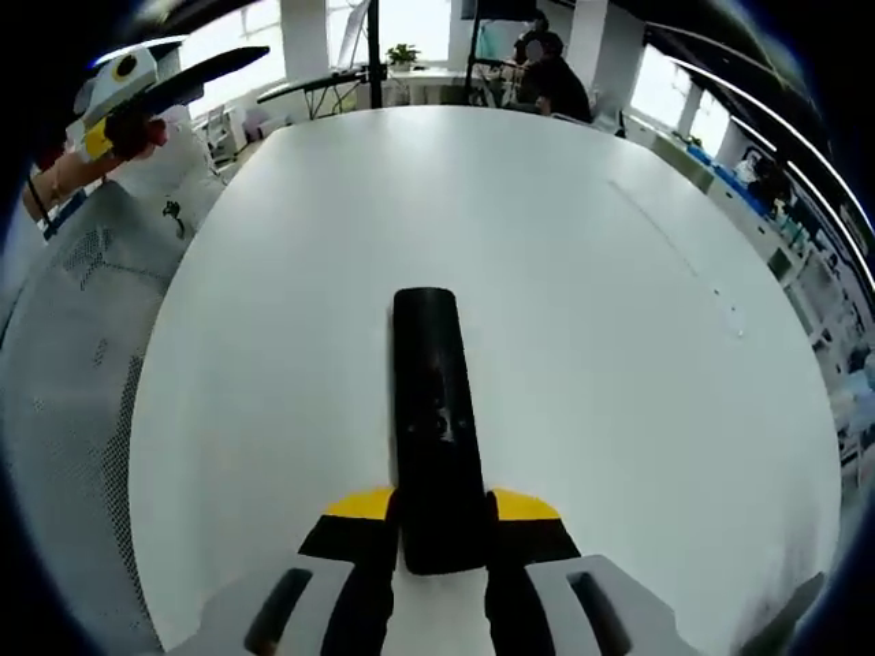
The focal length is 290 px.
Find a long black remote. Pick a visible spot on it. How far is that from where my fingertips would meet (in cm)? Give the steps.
Where the fingertips would meet: at (463, 467), depth ~ 12.8 cm
Long black remote: at (442, 499), depth ~ 10.8 cm
Forward = object depth - fingertip depth = 10.8 - 12.8 = -2.0 cm
Right of the fingertips ~ -1.0 cm
Down from the fingertips ~ 0.6 cm
Total distance = sqrt(forward**2 + right**2 + down**2) = sqrt((-2.0)**2 + (-1.0)**2 + 0.6**2) = 2.3 cm
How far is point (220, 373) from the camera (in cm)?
15.5
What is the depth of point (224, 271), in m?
0.205
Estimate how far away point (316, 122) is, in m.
0.466
